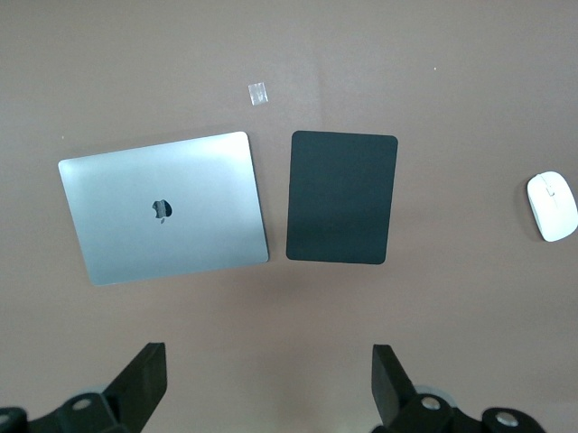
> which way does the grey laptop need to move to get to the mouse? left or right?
Right
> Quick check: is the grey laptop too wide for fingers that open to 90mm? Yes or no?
Yes
